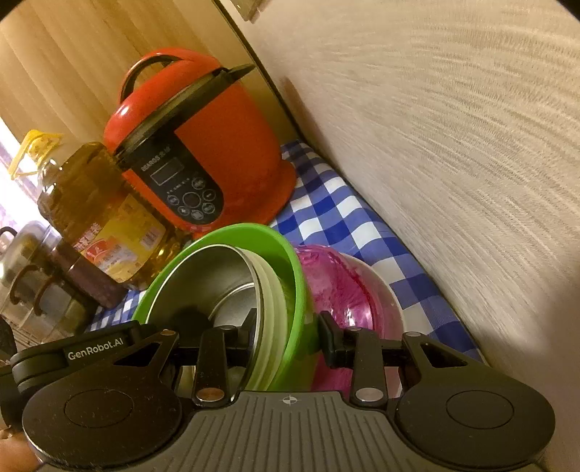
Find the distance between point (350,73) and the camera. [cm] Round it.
15

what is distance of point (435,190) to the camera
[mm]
138

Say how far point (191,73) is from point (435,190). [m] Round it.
0.29

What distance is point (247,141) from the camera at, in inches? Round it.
12

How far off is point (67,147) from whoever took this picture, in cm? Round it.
40

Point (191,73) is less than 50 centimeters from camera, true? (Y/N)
Y.

